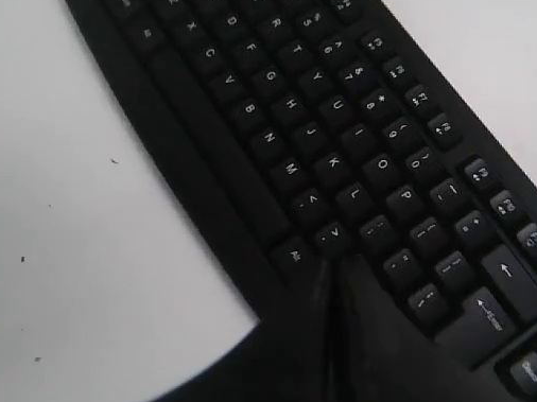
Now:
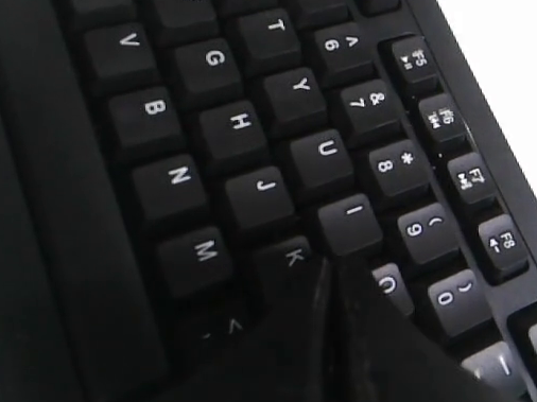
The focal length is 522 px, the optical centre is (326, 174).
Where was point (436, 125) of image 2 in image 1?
[395, 75]
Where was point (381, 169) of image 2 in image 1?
[369, 107]
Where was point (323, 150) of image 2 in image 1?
[336, 106]
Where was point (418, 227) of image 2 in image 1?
[395, 132]
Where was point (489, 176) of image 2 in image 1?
[431, 94]
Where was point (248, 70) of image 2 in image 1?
[289, 76]
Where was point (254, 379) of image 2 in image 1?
on the gripper
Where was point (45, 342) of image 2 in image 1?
[233, 223]
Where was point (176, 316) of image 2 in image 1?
[285, 200]
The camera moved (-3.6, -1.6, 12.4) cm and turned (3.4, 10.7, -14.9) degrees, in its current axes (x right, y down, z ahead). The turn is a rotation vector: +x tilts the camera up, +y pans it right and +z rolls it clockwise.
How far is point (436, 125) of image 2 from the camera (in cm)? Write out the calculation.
Same point in image 1: (395, 75)
Lens distortion: small
Without the rotation = (395, 75) rotated by (-3.4, -10.7, 14.9) degrees = (317, 116)
Disparity in x = 317 − 436 = -119 px
Pixels from centre = 317 − 326 = -9 px
Depth = (focal length × move right − pixels from centre × move ahead) / disparity = (522 × (-3.6) − (-9) × 12.4) / (-119) = (-1879.2 − (-111.6)) / (-119) = -1767.6 / (-119) = 14.9 cm
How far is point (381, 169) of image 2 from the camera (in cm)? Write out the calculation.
Same point in image 1: (369, 107)
Lens distortion: small
Without the rotation = (369, 107) rotated by (-3.4, -10.7, 14.9) degrees = (284, 139)
Disparity in x = 284 − 381 = -97 px
Pixels from centre = 284 − 326 = -42 px
Depth = (focal length × move right − pixels from centre × move ahead) / disparity = (522 × (-3.6) − (-42) × 12.4) / (-97) = (-1879.2 − (-520.8)) / (-97) = -1358.4 / (-97) = 14.0 cm
